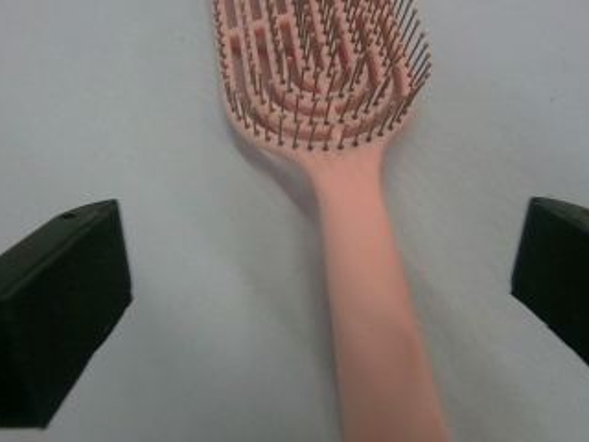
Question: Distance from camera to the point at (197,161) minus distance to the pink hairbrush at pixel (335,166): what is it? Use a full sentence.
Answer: Subtracting the depth of the pink hairbrush at pixel (335,166) from that of the point at (197,161) gives 26 mm.

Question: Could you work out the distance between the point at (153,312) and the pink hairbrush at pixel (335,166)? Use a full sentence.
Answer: A straight line from the point at (153,312) to the pink hairbrush at pixel (335,166) would be 79 mm long.

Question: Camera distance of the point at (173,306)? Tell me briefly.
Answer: The point at (173,306) sits 138 mm from the camera.

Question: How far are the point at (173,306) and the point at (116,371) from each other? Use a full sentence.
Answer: The point at (173,306) and the point at (116,371) are 28 mm apart.

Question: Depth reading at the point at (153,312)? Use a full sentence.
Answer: The camera sees the point at (153,312) at a depth of 137 mm.

